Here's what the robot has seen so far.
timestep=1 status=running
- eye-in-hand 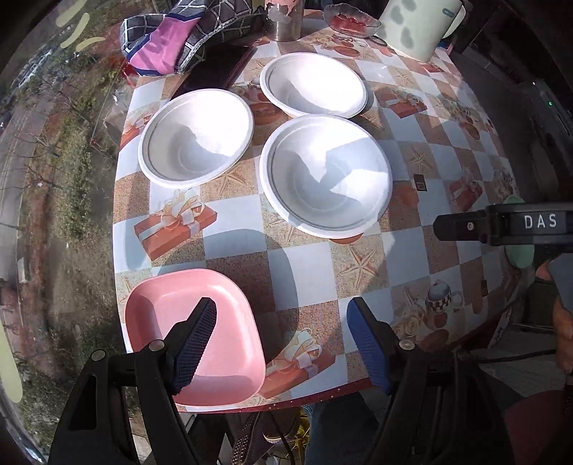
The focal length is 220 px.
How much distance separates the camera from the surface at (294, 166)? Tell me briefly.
Roughly 23.2 cm from the viewpoint.
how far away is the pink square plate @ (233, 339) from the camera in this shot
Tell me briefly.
Maybe 20.2 cm.
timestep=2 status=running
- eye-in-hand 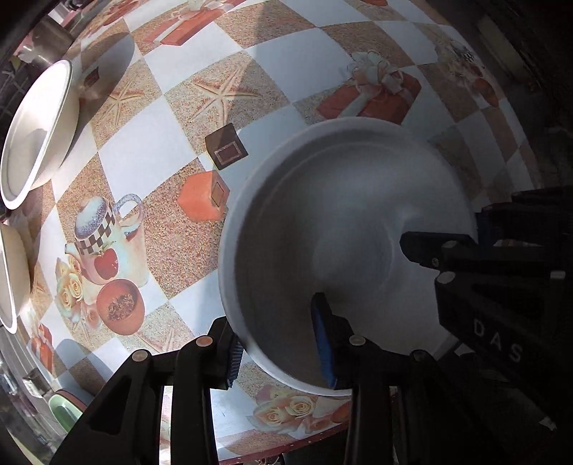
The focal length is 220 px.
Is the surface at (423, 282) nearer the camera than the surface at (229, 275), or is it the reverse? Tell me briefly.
The surface at (229, 275) is nearer.
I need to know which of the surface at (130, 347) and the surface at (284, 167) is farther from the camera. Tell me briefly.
The surface at (130, 347) is the more distant one.
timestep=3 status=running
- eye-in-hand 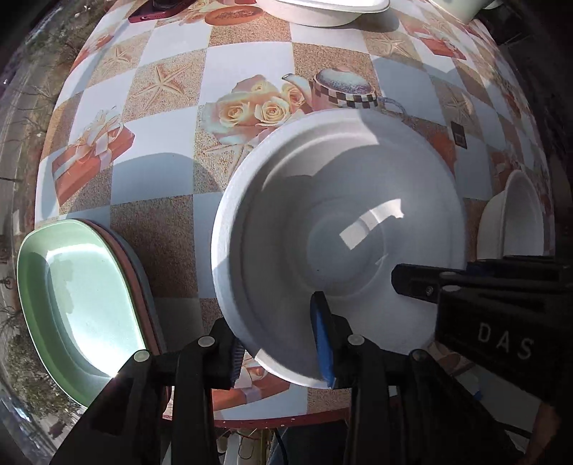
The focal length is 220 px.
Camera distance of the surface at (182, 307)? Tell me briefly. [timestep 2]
Roughly 13.2 cm.
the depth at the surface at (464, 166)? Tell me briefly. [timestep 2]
Its depth is about 12.8 cm.
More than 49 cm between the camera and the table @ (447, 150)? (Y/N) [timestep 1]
N.
